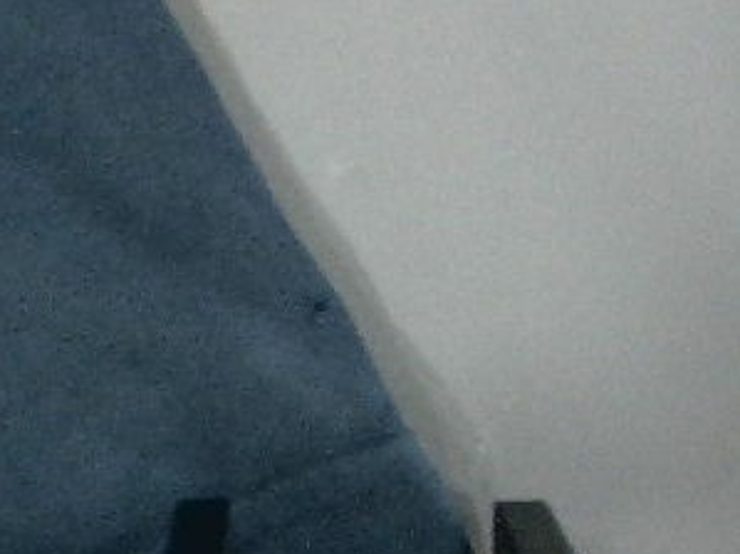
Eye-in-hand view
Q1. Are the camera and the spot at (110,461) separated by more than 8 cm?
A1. yes

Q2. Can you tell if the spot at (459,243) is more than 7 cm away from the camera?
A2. yes

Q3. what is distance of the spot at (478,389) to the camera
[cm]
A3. Somewhere near 15.8 cm.

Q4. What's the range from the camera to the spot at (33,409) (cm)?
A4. Roughly 15.3 cm from the viewpoint.

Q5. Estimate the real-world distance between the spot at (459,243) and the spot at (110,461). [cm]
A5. approx 5.5 cm

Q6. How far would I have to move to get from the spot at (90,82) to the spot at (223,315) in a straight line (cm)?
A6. Roughly 3.7 cm.

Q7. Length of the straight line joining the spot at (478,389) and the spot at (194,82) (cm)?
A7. roughly 5.7 cm

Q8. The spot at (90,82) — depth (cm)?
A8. Its depth is about 15.4 cm.

